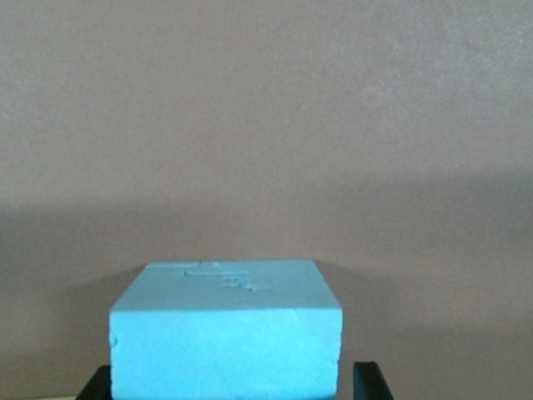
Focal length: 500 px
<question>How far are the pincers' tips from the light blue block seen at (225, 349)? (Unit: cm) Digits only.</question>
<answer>4.1</answer>
